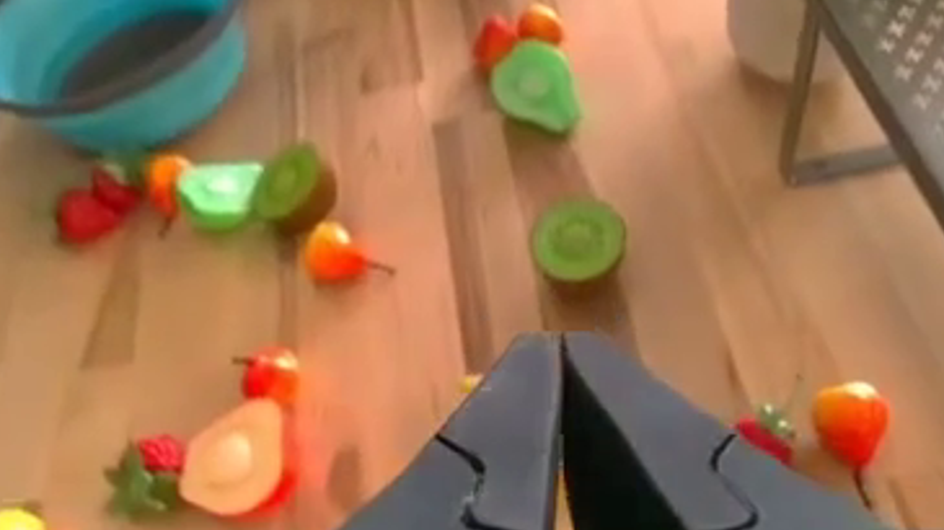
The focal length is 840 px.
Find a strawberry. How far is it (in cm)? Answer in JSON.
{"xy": [156, 448], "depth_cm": 39.6}
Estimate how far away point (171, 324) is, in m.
0.471
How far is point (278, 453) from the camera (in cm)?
38.1
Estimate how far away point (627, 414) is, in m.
0.078
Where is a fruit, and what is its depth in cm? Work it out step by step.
Pixel: (536, 99)
Edge pixels: (494, 70), (575, 97)
Apparent size = √((575 - 494)² + (97 - 70)²) = 85 px
Real size ≈ 5.2 cm
Distance from the camera = focal length × real size / apparent size = 840 × 5.2 / 85 = 51.4 cm
